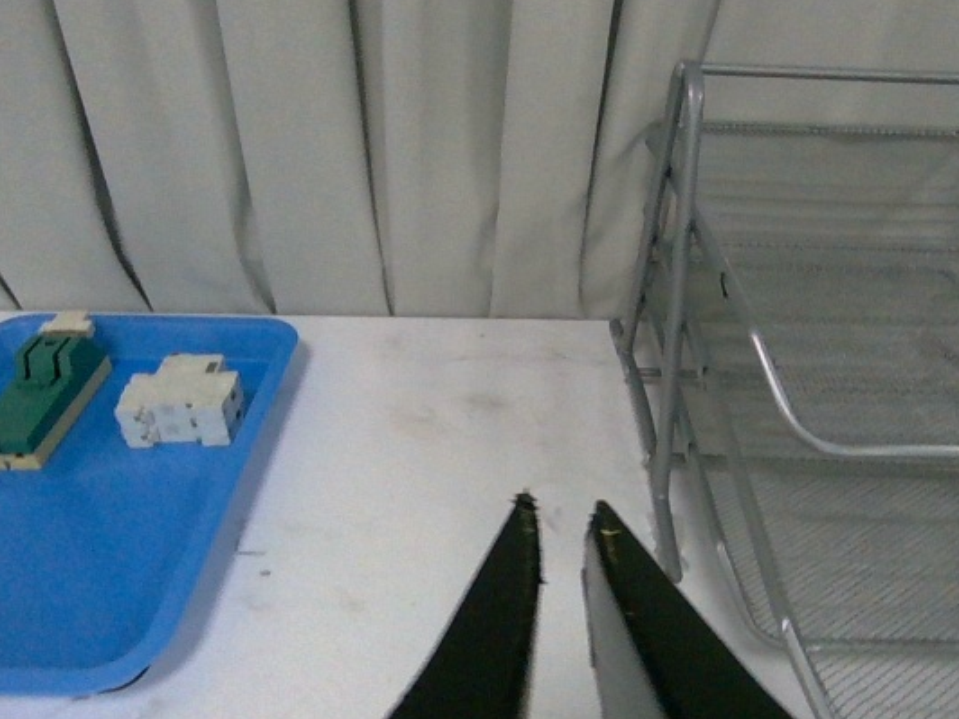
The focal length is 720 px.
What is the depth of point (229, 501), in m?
0.439
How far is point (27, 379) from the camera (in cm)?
52.3
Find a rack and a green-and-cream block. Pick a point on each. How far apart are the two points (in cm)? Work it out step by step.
Rack: at (685, 263), depth ≈ 41.7 cm
Green-and-cream block: at (36, 393), depth ≈ 51.3 cm
Gap across the image ≈ 44.6 cm
Depth gap = 51.3 − 41.7 = 9.6 cm
Straight-line distance = √(gap across the image² + depth gap²) = √(44.6² + 9.6²) = 45.6 cm
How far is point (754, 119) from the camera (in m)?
0.524
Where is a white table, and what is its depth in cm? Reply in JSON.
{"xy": [435, 445], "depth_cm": 52.4}
